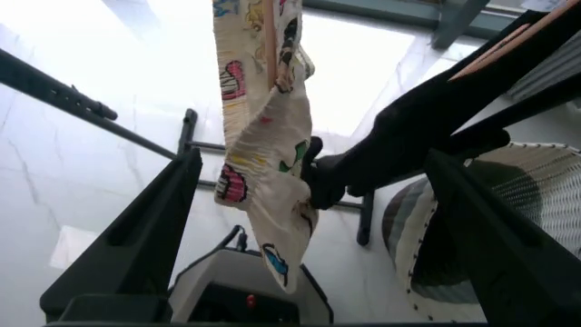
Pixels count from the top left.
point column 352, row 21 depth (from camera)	125.7 cm
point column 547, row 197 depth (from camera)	78.8 cm
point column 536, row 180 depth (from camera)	81.9 cm
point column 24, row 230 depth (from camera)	109.0 cm
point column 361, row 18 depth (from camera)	126.0 cm
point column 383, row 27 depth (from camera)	125.1 cm
